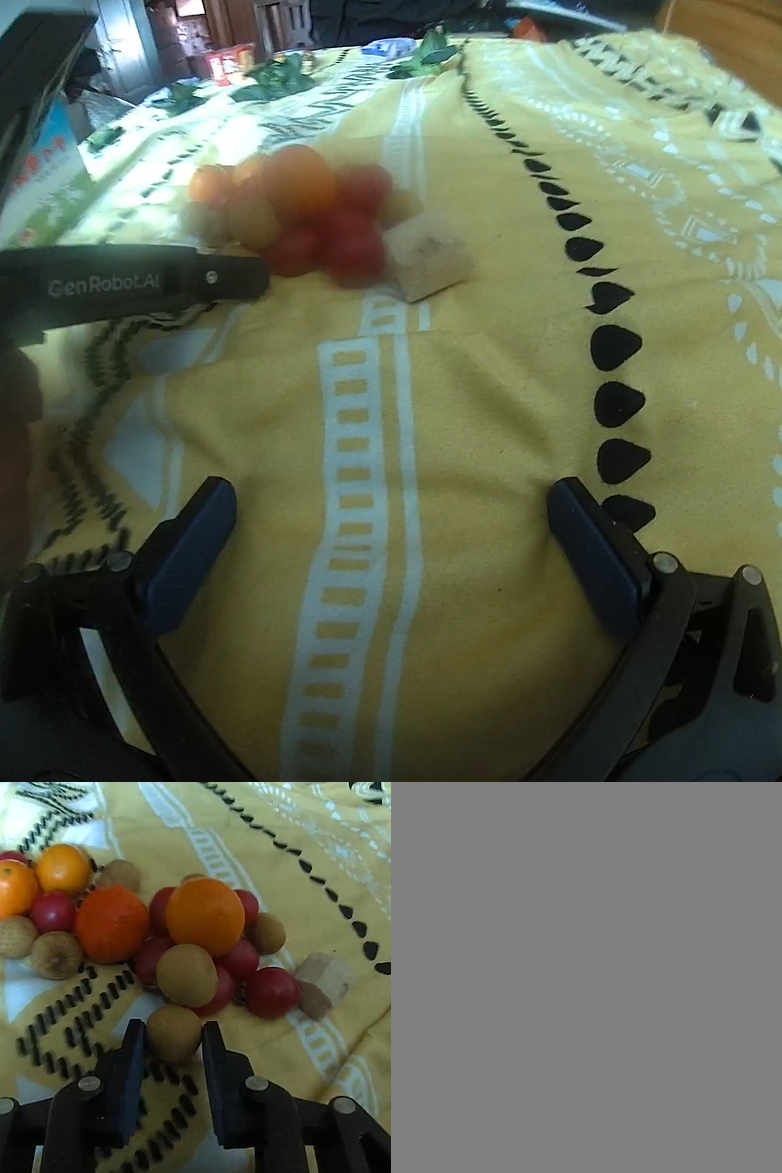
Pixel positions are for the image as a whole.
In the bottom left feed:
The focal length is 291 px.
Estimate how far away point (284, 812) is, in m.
0.31
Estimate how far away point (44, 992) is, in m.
0.13
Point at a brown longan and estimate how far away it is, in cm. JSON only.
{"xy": [174, 1033], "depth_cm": 11.1}
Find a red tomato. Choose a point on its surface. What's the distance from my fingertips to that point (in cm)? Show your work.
Where the fingertips would meet: at (176, 1031), depth ~ 13.1 cm
Red tomato: at (272, 992), depth ~ 14.3 cm
Ahead = object depth - fingertip depth = 14.3 - 13.1 = 1.2 cm
Right of the fingertips ~ 4.9 cm
Down from the fingertips ~ -1.6 cm
Straight-line distance = sqrt(ahead**2 + right**2 + down**2) = sqrt(1.2**2 + 4.9**2 + (-1.6)**2) = 5.3 cm
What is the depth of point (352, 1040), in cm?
14.1
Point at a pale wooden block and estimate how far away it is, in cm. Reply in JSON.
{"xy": [324, 977], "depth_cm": 14.0}
